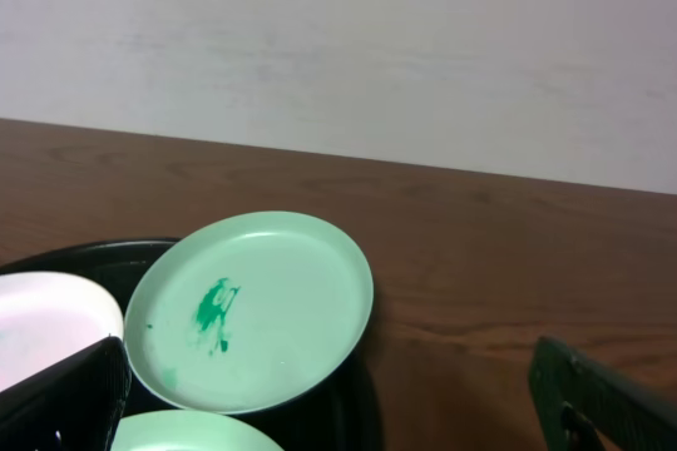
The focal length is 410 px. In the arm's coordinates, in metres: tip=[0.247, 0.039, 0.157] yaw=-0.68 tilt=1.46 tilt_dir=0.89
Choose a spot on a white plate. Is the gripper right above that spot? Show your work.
White plate: pixel (9, 323)
Where the gripper would land: below the image
Gap right in the image ≈ -0.242 m
Gap up in the image ≈ 0.164 m
Image right, in the arm's axes = (cos(yaw), sin(yaw)) = (cos(-0.68), sin(-0.68)) = (0.778, -0.629)
Image up, in the arm's axes = (-sin(yaw), cos(yaw)) = (0.629, 0.778)
Move = gap right × image right + gap up × image up = -0.242 × (0.778, -0.629) + 0.164 × (0.629, 0.778) = (-0.085, 0.280) m
New position = tip + move = (0.247, 0.039) + (-0.085, 0.280) = (0.162, 0.319) m
Distance to move = √((-0.085)² + 0.280²) = 0.293 m
Lined up (within 0.02 m)? 0.293 ≥ 0.02, so no
